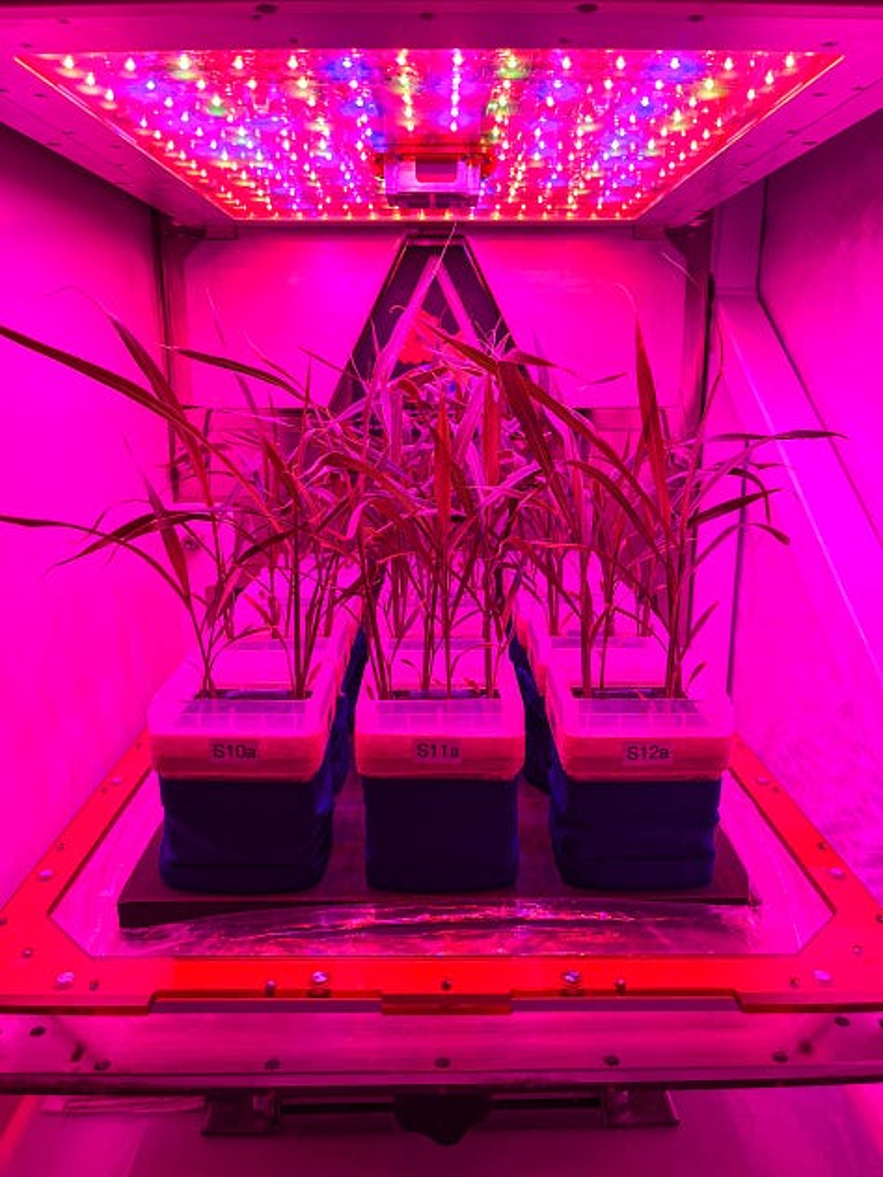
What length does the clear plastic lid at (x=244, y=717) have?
12.6 cm

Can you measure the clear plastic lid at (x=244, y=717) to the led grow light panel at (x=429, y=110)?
51.8 cm

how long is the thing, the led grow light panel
63.5 cm

